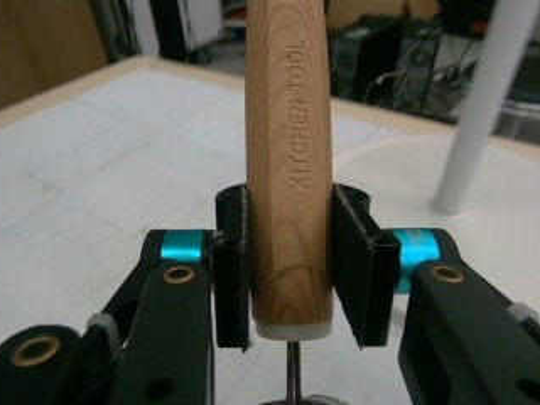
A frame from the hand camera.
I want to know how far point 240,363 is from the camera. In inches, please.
8.0
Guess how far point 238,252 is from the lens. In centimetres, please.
7.2
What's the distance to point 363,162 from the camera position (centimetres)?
32.4
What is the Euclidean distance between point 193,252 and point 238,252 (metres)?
0.013
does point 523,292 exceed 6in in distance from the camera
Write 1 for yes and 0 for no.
1
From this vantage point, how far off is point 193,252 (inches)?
3.1
